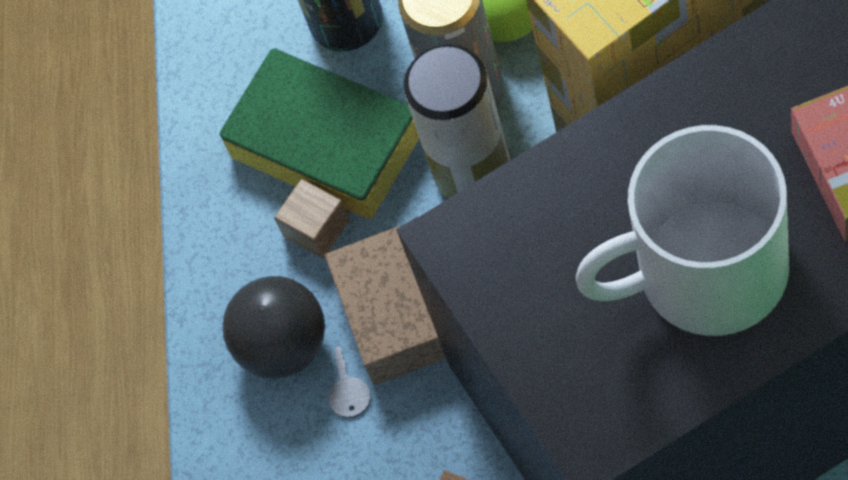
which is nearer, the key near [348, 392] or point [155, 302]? key near [348, 392]
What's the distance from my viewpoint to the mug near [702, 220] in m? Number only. 1.36
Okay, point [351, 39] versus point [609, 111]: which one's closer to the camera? point [609, 111]
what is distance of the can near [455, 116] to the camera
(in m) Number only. 1.51
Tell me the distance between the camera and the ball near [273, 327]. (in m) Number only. 1.55
